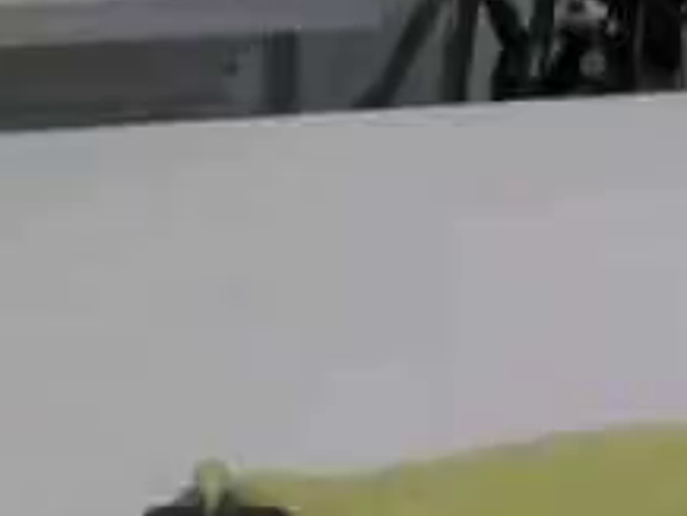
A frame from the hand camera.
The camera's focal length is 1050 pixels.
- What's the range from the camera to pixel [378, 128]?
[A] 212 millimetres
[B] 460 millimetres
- B
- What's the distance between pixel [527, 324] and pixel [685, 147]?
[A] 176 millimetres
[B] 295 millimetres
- A
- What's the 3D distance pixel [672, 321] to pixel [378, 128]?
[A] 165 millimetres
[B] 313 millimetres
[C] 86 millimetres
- A
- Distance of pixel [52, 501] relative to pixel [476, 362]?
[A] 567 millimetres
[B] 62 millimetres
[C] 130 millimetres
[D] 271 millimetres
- C
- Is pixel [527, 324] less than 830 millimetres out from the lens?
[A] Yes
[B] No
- A
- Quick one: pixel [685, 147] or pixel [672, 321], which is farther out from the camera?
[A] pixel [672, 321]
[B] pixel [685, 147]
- B
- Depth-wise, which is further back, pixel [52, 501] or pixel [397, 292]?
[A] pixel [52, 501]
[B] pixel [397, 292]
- B
